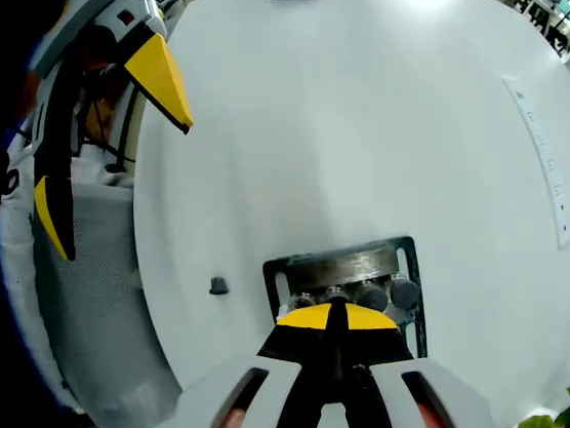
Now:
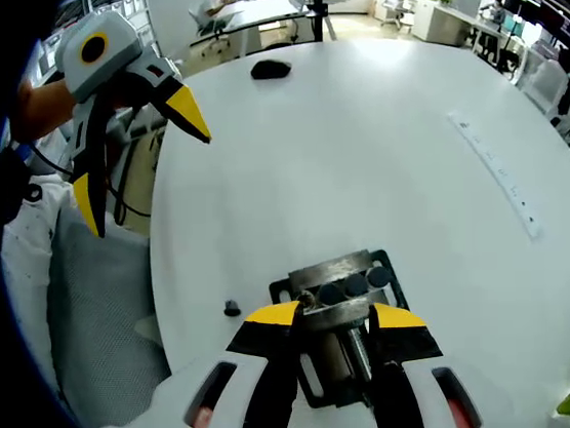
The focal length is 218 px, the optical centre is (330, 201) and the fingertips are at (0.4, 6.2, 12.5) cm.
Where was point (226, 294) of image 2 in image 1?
[214, 270]
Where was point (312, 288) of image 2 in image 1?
[315, 290]
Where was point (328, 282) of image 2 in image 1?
[338, 286]
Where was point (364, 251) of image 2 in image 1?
[388, 246]
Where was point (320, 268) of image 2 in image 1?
[329, 264]
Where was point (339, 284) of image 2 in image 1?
[352, 295]
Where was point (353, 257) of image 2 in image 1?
[374, 253]
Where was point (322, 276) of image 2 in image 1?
[330, 276]
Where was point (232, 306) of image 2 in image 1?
[219, 285]
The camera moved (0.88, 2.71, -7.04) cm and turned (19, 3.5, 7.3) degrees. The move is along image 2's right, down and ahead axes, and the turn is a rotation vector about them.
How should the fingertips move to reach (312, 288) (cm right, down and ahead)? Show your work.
Same point in image 1: (315, 290)
Lens distortion: small
Corrected for the turn = (315, 290) rotated by (-19, -3.5, -7.3) degrees = (316, 395)
Disparity in y = 395 - 288 = 107 px
Pixels from centre = 395 - 201 = 194 px
Depth = (focal length · move down - pixels from centre · move ahead) / disparity = (218 · 2.71 - 194 · (-7.04)) / 107 = (590.78 - (-1365.76)) / 107 = 1956.54 / 107 = 18.3 cm
Right of the camera ≈ -1.6 cm
Down from the camera ≈ 7.8 cm
From the fingertips = (right, down, depth) - fingertips = (-1.6, 7.8, 18.3) - (0.4, 6.2, 12.5) = (-2.0, 1.6, 5.8) cm
If I closed now, would that point be between the fingertips? no
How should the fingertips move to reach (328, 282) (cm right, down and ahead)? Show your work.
Same point in image 1: (338, 286)
Lens distortion: small
Corrected for the turn = (338, 286) rotated by (-19, -3.5, -7.3) degrees = (343, 384)
Disparity in y = 384 - 282 = 102 px
Pixels from centre = 384 - 201 = 183 px
Depth = (focal length · move down - pixels from centre · move ahead) / disparity = (218 · 2.71 - 183 · (-7.04)) / 102 = (590.78 - (-1288.32)) / 102 = 1879.1 / 102 = 18.4 cm
Right of the camera ≈ -0.1 cm
Down from the camera ≈ 7.2 cm
From the fingertips = (right, down, depth) - fingertips = (-0.1, 7.2, 18.4) - (0.4, 6.2, 12.5) = (-0.5, 1.0, 5.9) cm
If I closed now, would that point be between the fingertips? no
